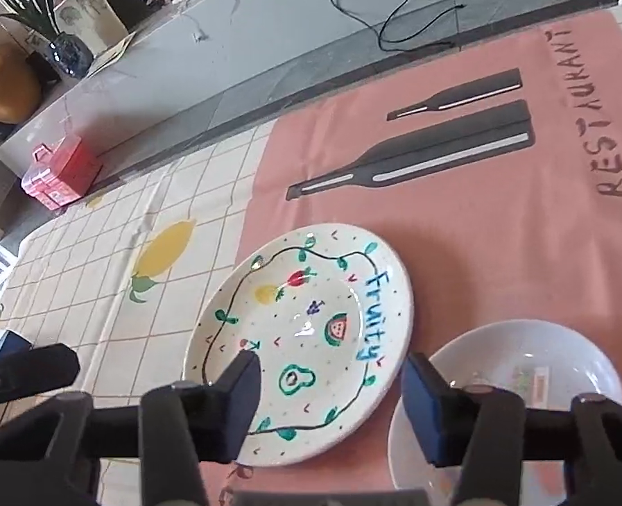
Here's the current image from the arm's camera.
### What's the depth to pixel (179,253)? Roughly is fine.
40 centimetres

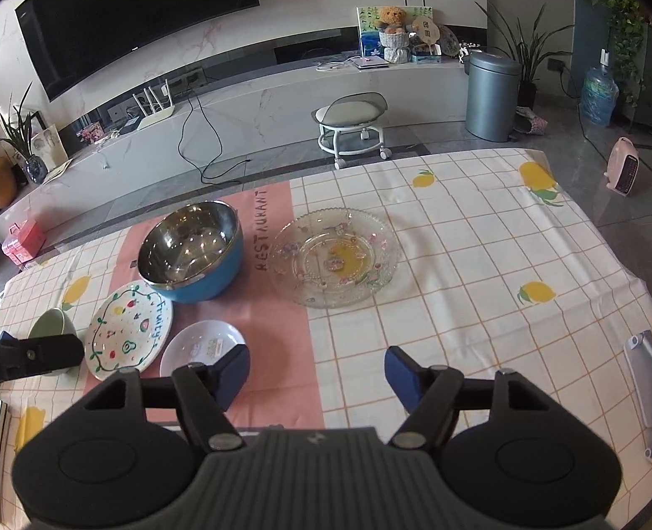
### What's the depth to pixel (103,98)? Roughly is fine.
117 centimetres

